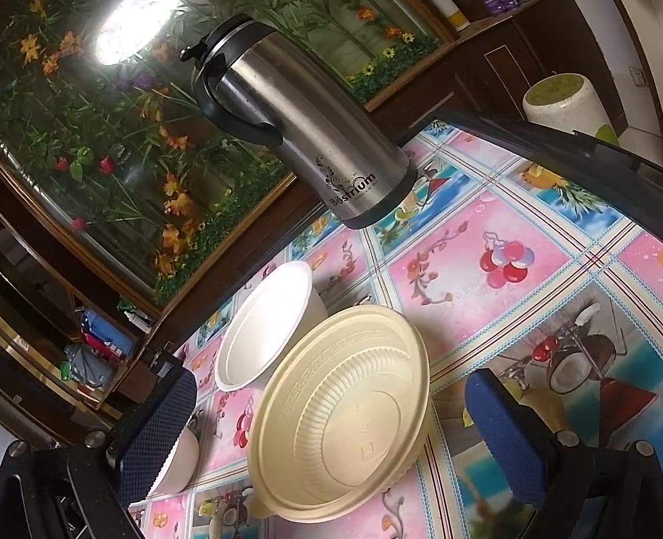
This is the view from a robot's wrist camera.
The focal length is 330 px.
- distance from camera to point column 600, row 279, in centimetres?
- Roughly 14.1 centimetres from the viewpoint.
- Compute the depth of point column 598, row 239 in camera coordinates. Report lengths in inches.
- 6.1 inches or so.
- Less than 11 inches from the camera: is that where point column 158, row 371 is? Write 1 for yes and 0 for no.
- 0
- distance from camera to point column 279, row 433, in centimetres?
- Approximately 21.7 centimetres.
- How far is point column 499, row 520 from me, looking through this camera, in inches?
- Looks like 4.0 inches.
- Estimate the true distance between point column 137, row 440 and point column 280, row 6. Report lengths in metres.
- Somewhere around 1.349 metres.
